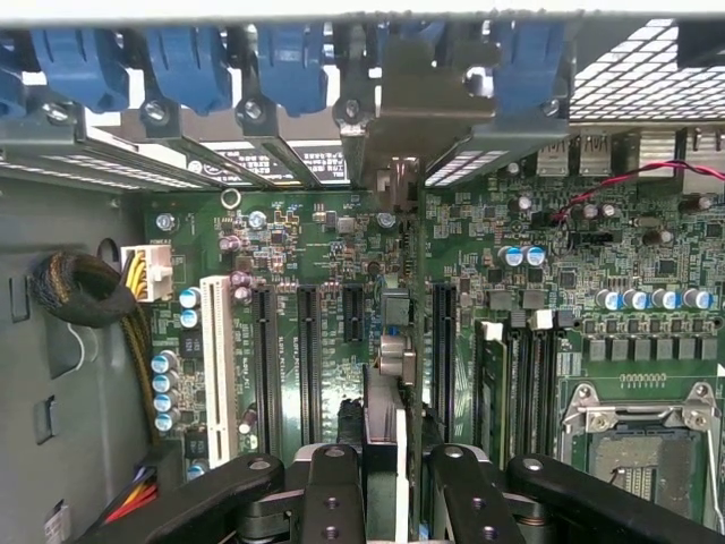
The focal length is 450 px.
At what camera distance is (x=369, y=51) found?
0.283 ft

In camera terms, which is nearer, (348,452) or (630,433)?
(348,452)

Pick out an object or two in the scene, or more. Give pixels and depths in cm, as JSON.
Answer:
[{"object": "gpu", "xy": [385, 443], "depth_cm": 11.8}, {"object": "green board", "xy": [636, 260], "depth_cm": 20.3}]

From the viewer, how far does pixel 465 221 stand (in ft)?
0.661

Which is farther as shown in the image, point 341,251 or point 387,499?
point 341,251

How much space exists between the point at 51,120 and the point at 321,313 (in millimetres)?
132

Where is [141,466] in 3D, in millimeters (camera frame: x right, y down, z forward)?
(-95, 81, 190)

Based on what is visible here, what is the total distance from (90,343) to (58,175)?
0.063 m

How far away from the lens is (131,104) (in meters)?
0.090

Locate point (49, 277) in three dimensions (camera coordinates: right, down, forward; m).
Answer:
(-0.100, 0.000, 0.141)

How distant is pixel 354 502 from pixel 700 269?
0.664ft

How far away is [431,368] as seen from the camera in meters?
0.204

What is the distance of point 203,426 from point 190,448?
1.1cm

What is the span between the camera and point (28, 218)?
142 mm

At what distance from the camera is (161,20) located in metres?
0.051

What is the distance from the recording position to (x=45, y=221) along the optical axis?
149 millimetres

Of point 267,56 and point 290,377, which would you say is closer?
point 267,56

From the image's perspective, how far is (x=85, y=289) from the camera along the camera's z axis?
15.8 centimetres
